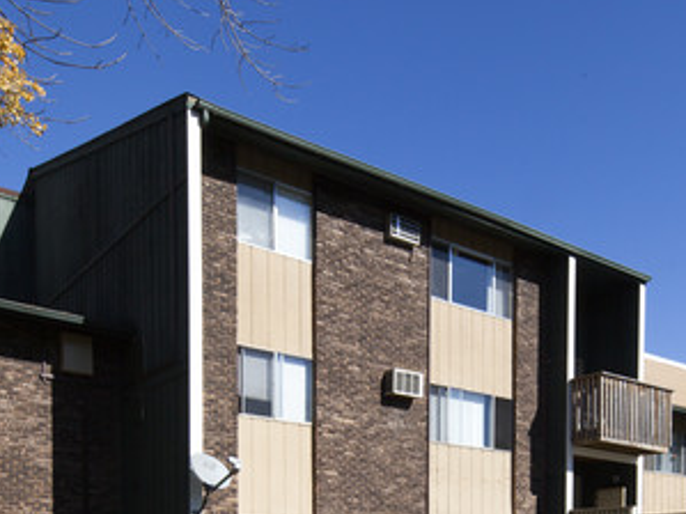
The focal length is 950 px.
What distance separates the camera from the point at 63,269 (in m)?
17.0

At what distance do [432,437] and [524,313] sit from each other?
365 cm

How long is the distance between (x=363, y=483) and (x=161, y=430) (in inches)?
139

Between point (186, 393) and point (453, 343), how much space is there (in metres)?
5.83

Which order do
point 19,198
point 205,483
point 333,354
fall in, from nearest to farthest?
point 205,483 < point 333,354 < point 19,198

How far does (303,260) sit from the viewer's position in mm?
15302

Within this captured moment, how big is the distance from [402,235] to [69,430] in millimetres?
6327

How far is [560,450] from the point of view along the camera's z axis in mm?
18633

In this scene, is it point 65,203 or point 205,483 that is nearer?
point 205,483

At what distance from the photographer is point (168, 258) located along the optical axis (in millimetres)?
14084

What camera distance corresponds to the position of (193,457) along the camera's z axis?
13.0 meters

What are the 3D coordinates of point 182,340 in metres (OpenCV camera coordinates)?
(-2.25, 1.20, 13.60)

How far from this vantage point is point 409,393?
16.1 metres

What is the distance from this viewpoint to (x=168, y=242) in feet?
46.3

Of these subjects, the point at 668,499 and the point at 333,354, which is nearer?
the point at 333,354

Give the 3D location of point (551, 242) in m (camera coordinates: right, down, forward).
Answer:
(4.16, -0.29, 18.91)

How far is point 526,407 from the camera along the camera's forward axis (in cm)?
1860

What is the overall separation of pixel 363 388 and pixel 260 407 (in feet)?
6.99

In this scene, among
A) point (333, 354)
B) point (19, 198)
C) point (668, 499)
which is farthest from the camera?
point (668, 499)

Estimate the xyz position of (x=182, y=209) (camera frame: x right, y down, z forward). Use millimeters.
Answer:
(-2233, -627, 13786)

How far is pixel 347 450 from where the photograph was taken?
15.3 meters

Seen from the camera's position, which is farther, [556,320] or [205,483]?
[556,320]

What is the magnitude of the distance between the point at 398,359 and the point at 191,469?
15.3 ft
